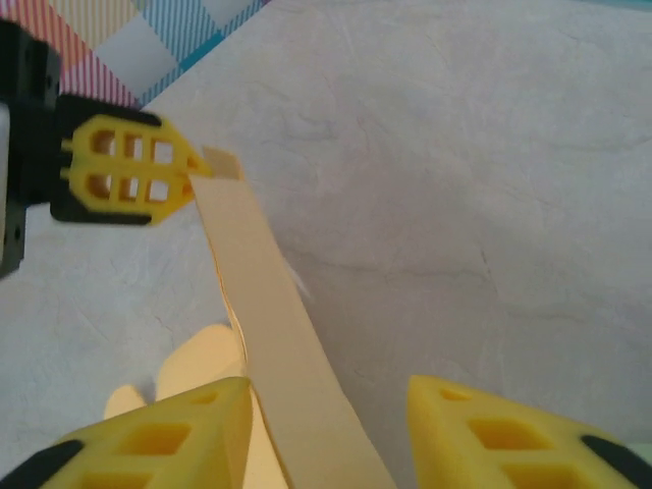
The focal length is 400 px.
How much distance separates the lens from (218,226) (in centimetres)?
17.2

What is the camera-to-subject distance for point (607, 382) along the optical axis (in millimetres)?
211

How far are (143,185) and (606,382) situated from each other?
0.253m

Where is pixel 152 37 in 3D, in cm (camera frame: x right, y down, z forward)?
(-25.4, -31.4, 59.7)

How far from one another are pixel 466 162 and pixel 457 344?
0.486 feet

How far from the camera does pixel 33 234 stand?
515 mm

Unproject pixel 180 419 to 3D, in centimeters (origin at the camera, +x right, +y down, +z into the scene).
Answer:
(-2.5, 3.1, 7.1)

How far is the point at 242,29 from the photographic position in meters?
0.587

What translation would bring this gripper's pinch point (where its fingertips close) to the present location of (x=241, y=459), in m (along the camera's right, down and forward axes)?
(-0.019, 0.011, -0.007)

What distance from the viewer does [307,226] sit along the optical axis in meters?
0.346

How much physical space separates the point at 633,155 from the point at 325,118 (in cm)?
26.0

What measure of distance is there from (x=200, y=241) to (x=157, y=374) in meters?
0.126

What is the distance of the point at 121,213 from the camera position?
172mm

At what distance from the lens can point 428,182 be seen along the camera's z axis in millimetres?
321

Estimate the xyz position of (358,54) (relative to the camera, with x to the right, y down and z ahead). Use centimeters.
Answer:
(4.1, -21.4, 44.5)

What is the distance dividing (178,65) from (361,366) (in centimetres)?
58.7

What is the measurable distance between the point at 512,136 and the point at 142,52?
0.550 meters

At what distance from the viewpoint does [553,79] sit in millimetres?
325

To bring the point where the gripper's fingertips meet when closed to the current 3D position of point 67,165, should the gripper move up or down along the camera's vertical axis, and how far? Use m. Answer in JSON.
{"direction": "up", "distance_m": 0.067}

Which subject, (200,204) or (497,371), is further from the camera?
(497,371)

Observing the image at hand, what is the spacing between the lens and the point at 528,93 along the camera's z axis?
0.329 metres

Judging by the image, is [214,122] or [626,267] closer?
[626,267]

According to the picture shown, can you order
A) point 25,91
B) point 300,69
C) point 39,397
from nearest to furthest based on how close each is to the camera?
point 25,91
point 39,397
point 300,69

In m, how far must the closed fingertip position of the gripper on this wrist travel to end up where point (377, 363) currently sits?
0.179

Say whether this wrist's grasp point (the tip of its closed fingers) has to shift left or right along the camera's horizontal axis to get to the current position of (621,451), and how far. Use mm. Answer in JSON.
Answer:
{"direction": "right", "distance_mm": 43}

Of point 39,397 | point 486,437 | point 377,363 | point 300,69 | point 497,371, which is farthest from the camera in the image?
point 300,69

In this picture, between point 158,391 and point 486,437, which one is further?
point 158,391
